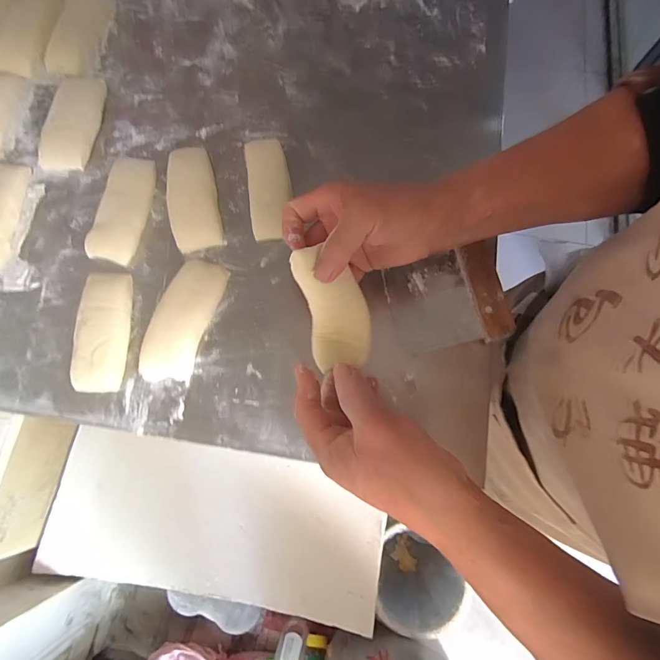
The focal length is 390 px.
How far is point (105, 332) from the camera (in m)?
0.358
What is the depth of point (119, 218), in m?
0.395
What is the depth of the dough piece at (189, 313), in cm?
37.4
